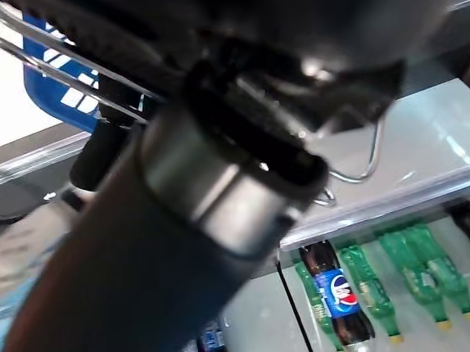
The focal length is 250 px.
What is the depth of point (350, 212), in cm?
44.5
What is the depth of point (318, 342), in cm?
59.5
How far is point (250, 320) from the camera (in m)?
0.65
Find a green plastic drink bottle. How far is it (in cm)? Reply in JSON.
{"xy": [452, 291], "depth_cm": 52.5}
